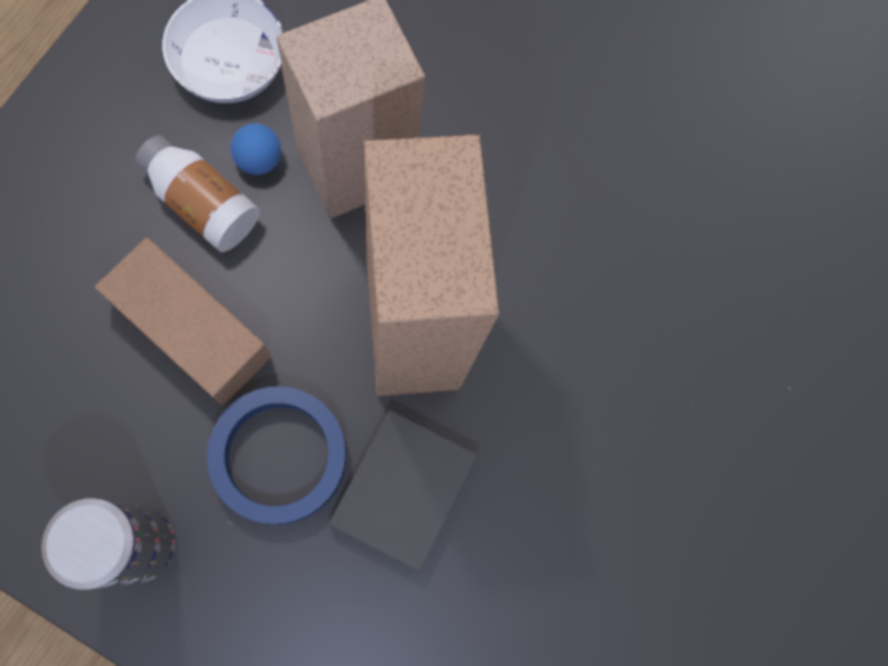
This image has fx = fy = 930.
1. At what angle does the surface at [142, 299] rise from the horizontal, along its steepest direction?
Approximately 0°
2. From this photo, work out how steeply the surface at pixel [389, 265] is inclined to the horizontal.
Approximately 0°
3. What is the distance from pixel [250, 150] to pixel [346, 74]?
Approximately 16 centimetres
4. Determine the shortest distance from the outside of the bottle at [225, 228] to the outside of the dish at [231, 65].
Approximately 4 centimetres
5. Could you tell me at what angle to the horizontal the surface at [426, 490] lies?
Approximately 0°
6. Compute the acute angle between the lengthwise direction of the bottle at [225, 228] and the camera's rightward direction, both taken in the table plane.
Approximately 41°
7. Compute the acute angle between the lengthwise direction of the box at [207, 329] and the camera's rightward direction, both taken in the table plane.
Approximately 42°
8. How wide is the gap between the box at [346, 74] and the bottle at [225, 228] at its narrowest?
Approximately 5 centimetres
